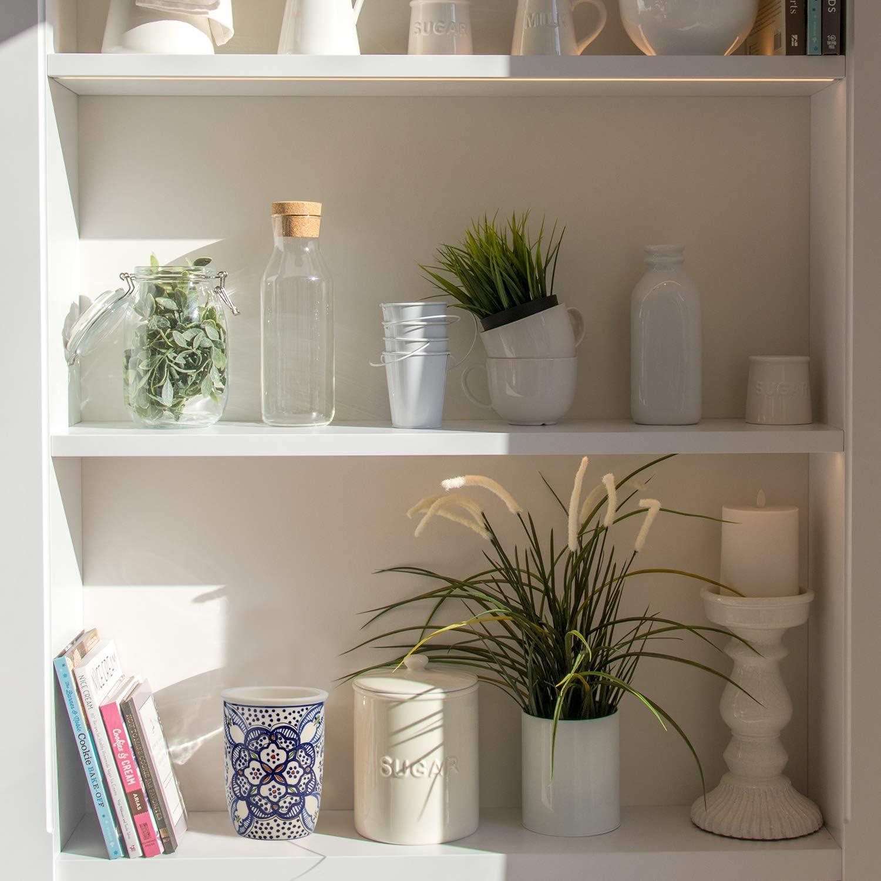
Need depth of the white ceramic sugar canister at (416, 753) from the camera. Measure in m.
1.85

If I drew a straight line from the white ceramic sugar canister at (416, 753) to the white ceramic bottle at (665, 342), how long would it be in m?
0.57

I need the actual distance from the white ceramic candle holder at (757, 725) to the blue and white ceramic utensil holder at (274, 759), not the on-screen one. Measure in m.
0.58

Estimate the distance from the camera to the glass bottle with cork stopper at (296, 322). Measure in m.
1.89

Check whether the distance from the camera to the white ceramic candle holder at (757, 725) exceeds 3 meters. (yes/no)
no

